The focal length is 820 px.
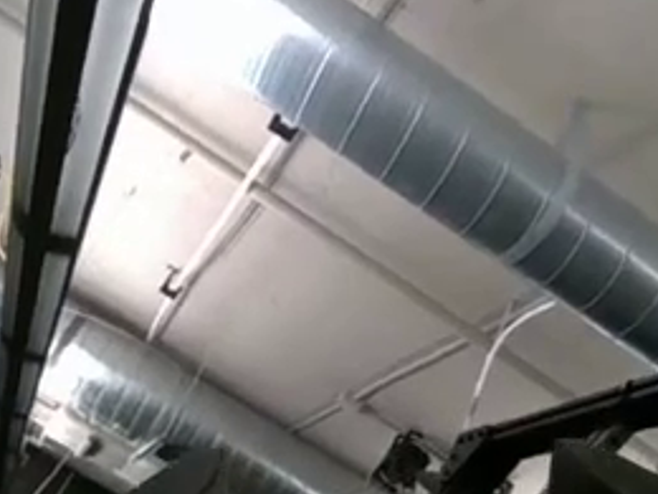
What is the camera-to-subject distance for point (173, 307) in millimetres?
4280

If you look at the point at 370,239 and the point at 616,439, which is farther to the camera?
the point at 370,239

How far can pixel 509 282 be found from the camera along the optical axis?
9.971 feet

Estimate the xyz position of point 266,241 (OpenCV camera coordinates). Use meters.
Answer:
(-0.262, -0.015, 3.451)

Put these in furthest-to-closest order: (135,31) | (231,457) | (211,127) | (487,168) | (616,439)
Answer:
(231,457), (211,127), (487,168), (135,31), (616,439)

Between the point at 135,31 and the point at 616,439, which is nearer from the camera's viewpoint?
the point at 616,439

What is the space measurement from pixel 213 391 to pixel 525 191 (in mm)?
3252

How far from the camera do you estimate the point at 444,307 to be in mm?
3344

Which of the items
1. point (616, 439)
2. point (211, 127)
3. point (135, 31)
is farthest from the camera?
point (211, 127)

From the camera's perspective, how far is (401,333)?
3.604 metres

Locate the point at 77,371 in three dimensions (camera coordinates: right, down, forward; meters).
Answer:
(-1.454, 0.717, 4.648)

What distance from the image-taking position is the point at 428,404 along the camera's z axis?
398.3 centimetres

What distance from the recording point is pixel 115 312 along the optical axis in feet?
15.317

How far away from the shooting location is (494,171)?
6.321 ft

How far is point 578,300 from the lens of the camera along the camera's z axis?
205.2 centimetres

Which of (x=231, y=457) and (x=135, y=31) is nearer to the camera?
(x=135, y=31)

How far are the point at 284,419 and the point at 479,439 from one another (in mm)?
4152

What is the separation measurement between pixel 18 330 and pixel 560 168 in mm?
2082

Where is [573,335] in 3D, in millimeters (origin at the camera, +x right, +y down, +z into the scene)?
(922, 339, 3108)

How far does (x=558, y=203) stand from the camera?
6.404 feet

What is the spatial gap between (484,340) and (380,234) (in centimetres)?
66.8

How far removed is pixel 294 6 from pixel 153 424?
11.270 feet

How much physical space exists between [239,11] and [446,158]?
1.849 feet
